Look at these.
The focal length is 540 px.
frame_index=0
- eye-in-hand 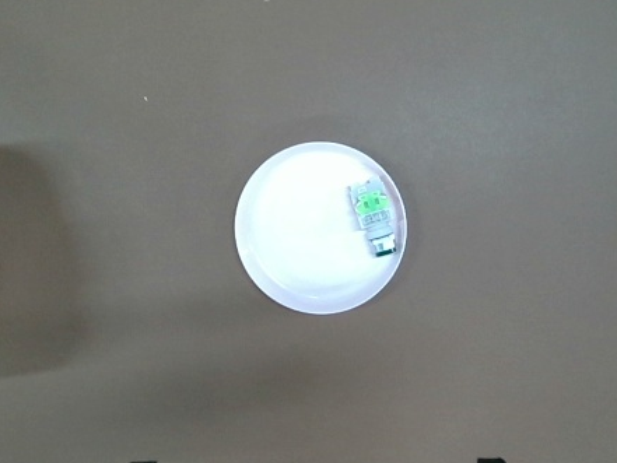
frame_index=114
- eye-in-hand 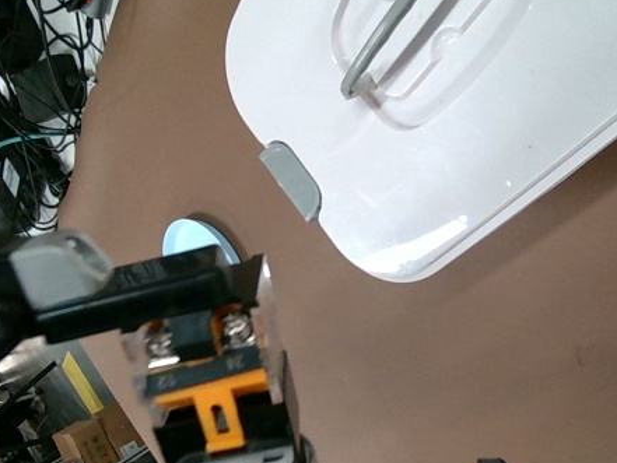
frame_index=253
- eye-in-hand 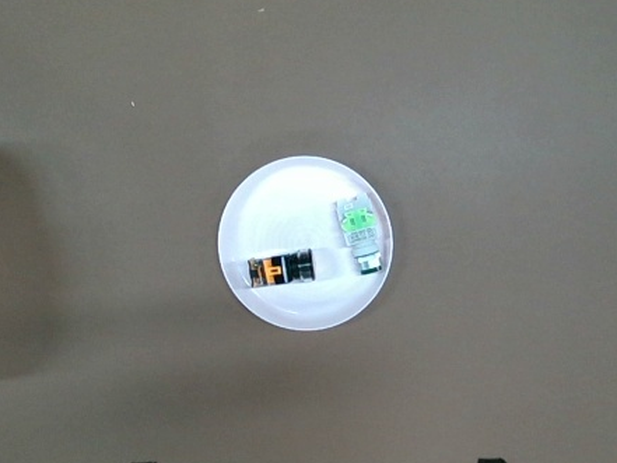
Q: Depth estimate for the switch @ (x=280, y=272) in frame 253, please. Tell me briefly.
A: Roughly 58.8cm from the viewpoint.
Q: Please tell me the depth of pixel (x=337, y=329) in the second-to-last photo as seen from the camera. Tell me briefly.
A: Pixel (x=337, y=329) in the second-to-last photo sits about 67.1cm away.
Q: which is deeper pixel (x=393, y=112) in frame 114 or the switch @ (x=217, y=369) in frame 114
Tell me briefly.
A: Pixel (x=393, y=112) in frame 114 is farther.
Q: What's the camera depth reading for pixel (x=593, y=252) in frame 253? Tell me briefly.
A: Pixel (x=593, y=252) in frame 253 sits about 56.4cm away.
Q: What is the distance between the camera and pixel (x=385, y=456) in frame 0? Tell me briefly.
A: 60.6cm.
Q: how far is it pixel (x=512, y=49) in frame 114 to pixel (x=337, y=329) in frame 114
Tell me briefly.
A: Close to 45.1cm.
